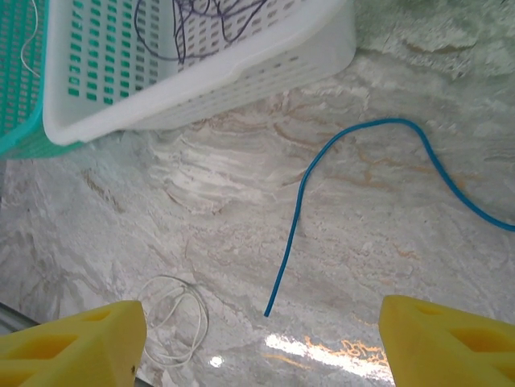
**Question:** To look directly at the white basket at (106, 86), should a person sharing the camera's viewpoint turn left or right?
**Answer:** Left

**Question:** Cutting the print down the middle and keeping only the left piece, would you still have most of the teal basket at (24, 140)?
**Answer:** Yes

